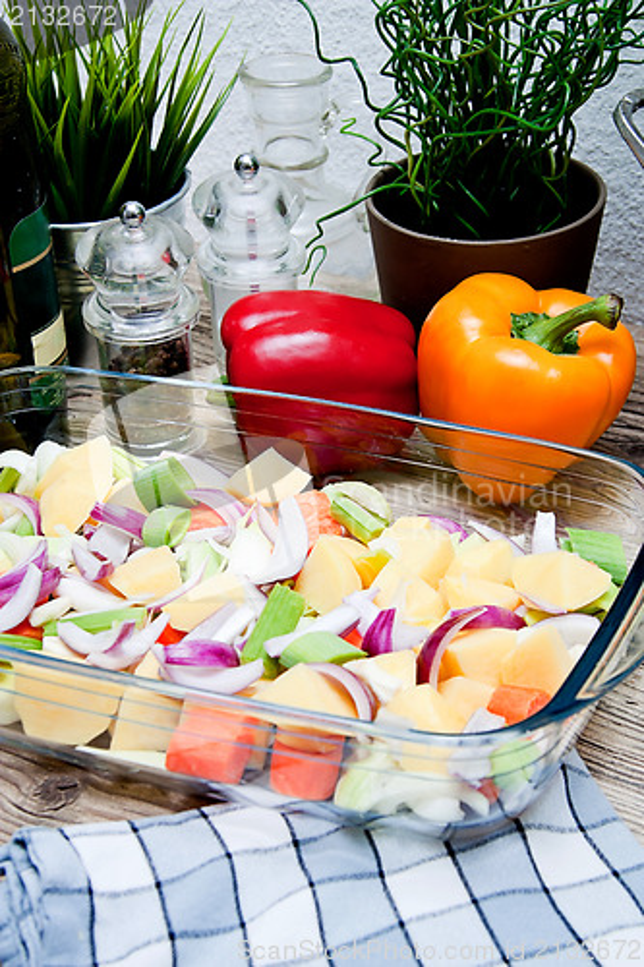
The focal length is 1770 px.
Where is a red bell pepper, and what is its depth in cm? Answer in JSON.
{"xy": [323, 372], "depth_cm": 82.0}
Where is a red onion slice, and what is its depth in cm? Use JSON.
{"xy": [213, 675], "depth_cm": 65.8}
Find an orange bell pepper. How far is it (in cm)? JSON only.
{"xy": [521, 378], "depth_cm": 77.8}
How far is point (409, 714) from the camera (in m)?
0.64
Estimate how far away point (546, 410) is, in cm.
78.0
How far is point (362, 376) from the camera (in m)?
0.82
